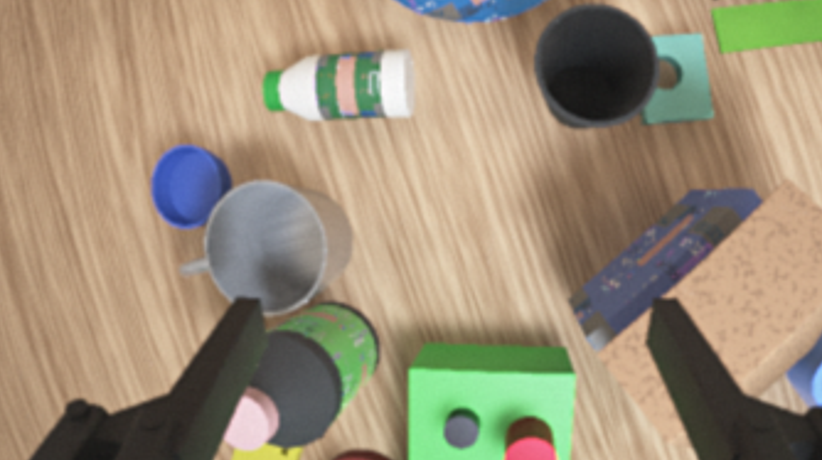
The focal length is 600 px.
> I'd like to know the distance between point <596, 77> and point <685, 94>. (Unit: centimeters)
6.4 cm
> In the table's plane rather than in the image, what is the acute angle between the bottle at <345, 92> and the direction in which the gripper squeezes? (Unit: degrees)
1 degree
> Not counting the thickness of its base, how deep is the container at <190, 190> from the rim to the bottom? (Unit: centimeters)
2.1 cm
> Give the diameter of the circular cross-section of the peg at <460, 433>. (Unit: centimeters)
2.2 cm
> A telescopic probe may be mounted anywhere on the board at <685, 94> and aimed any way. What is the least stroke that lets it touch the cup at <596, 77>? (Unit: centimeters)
1.7 cm
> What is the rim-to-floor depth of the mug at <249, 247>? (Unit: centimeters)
7.5 cm
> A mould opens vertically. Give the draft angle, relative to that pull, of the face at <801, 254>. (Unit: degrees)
58 degrees
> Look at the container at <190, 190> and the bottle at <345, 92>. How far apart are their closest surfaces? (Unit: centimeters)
5.6 cm
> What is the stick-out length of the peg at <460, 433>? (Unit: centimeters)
1.8 cm
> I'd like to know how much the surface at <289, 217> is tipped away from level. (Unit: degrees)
0 degrees
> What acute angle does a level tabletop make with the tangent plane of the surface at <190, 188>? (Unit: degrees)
0 degrees
